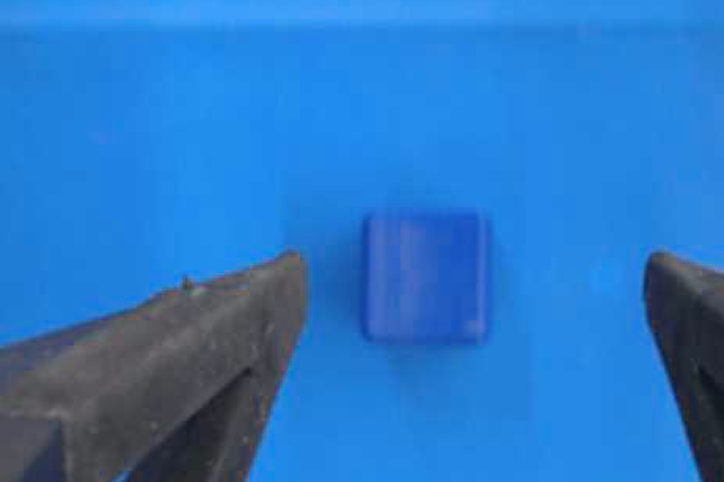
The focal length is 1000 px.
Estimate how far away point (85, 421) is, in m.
0.094
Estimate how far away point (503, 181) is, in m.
0.341
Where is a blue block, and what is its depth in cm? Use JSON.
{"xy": [426, 273], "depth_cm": 29.5}
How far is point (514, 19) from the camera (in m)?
0.344
